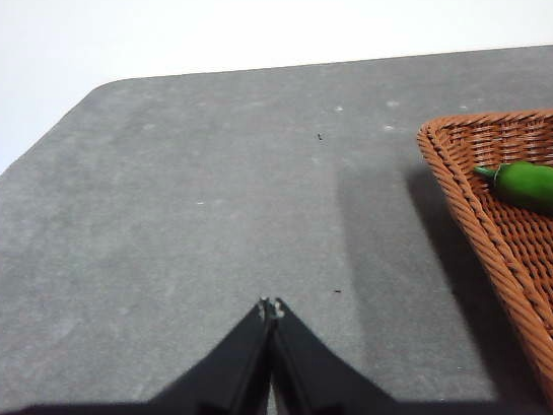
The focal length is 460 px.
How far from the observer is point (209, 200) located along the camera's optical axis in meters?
0.41

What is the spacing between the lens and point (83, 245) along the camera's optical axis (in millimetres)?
367

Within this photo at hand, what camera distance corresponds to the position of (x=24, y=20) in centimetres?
70.7

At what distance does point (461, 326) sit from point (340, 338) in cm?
7.1

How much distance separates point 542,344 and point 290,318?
123 mm

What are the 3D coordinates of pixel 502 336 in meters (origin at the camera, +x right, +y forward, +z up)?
(0.127, 0.260, -0.073)

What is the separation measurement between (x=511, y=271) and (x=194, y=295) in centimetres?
19.1

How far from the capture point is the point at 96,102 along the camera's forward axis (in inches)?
27.11

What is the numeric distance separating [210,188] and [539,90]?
1.357ft

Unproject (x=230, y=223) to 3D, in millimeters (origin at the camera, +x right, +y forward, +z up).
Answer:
(-37, 376, -13)

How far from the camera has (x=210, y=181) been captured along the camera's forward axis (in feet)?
1.44

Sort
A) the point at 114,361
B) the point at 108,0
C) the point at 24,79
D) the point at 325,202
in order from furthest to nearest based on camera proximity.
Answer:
the point at 24,79 → the point at 108,0 → the point at 325,202 → the point at 114,361

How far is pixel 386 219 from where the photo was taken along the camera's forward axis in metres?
0.36

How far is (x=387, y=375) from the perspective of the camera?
24.4 cm

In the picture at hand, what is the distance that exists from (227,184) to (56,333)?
0.20m

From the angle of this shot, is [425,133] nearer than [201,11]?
Yes

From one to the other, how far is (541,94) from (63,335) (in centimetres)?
55.6

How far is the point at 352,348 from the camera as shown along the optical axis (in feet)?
0.85

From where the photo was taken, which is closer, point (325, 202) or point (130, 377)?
point (130, 377)

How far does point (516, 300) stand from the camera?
0.20 meters

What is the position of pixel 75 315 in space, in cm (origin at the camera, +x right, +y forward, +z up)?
(-13.2, 30.1, -7.1)

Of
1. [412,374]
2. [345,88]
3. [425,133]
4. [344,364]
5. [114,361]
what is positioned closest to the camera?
[344,364]

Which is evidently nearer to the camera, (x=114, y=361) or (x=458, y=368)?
(x=458, y=368)
